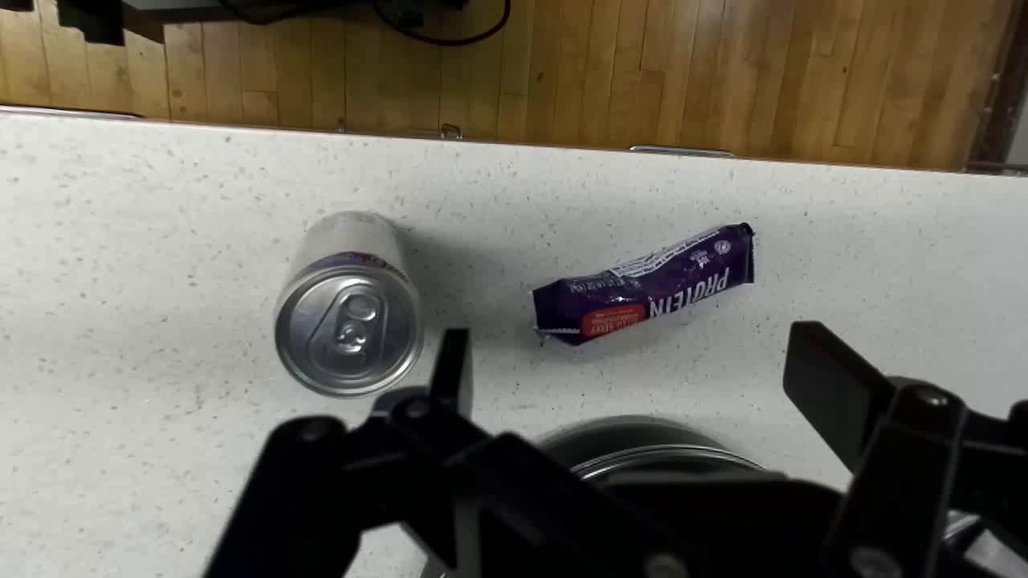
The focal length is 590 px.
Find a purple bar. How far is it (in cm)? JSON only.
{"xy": [646, 287], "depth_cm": 34.2}
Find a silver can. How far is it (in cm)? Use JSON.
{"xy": [349, 311], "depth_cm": 21.8}
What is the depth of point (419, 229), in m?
0.320
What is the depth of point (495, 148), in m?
0.320
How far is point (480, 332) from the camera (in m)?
0.347
